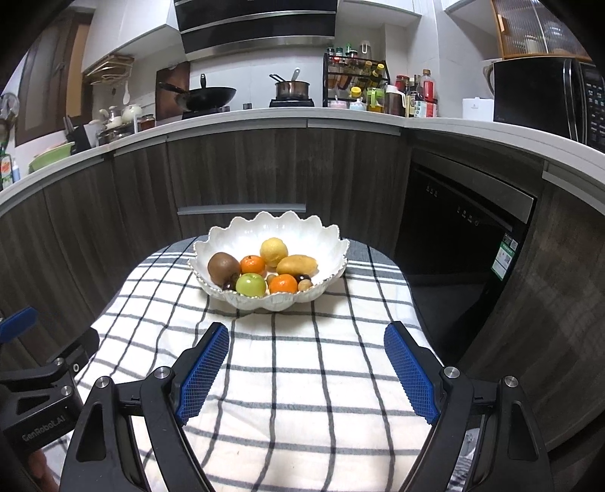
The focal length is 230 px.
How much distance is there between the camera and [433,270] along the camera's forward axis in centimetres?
65.5

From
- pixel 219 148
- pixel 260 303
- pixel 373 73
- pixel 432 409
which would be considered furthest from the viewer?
pixel 373 73

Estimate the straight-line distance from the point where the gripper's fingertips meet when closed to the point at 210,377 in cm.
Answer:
6.3

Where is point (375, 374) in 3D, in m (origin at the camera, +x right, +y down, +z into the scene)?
(0.088, 0.145, 0.262)

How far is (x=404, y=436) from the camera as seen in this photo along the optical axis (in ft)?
0.603

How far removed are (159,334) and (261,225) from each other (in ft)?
1.052

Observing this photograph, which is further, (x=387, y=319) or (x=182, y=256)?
(x=182, y=256)

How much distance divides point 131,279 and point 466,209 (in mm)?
797

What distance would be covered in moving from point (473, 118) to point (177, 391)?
1.046 m

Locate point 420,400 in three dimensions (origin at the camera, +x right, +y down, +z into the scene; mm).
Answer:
(42, 52, 67)

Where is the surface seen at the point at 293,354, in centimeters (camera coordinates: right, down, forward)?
(-1.6, 12.5, 29.5)

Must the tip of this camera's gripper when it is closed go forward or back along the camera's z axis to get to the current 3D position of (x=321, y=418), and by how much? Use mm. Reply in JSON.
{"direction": "forward", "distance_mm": 85}

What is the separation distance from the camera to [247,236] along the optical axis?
0.503 metres

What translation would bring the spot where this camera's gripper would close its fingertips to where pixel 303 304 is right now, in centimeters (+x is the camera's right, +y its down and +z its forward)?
(-0.5, 3.6, 24.9)

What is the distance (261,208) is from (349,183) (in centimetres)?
36.7

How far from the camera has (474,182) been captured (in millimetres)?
411

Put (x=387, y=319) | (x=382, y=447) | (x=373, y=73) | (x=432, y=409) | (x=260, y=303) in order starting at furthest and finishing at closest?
(x=373, y=73) → (x=387, y=319) → (x=260, y=303) → (x=382, y=447) → (x=432, y=409)

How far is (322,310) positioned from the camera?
0.368 metres

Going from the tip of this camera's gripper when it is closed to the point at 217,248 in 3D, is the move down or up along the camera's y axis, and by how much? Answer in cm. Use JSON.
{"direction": "up", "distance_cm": 6.1}

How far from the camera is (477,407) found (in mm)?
53

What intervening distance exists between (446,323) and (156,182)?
123.9 cm

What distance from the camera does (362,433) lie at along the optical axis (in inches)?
7.71

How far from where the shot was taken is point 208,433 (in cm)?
18.6

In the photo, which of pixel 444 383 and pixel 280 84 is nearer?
pixel 444 383

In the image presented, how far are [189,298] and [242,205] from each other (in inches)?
24.86

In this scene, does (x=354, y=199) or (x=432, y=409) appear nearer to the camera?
(x=432, y=409)

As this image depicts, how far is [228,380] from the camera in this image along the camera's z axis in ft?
0.825
